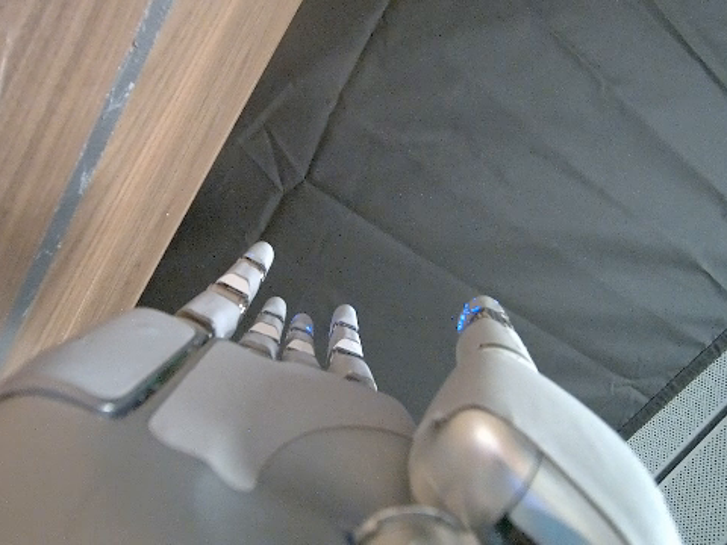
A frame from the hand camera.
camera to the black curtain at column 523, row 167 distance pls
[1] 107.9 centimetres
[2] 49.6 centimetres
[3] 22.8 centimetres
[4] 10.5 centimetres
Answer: [2] 49.6 centimetres
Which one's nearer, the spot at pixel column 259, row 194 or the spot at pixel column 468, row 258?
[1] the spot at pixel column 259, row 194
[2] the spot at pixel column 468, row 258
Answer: [1] the spot at pixel column 259, row 194
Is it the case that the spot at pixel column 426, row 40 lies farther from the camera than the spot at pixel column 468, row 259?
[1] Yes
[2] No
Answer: [2] No
